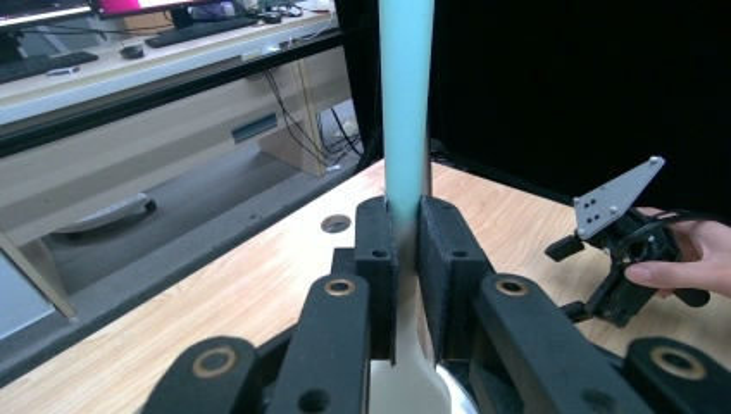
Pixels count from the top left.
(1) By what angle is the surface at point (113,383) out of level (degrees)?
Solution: 0°
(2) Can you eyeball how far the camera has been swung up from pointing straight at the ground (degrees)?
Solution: 57°
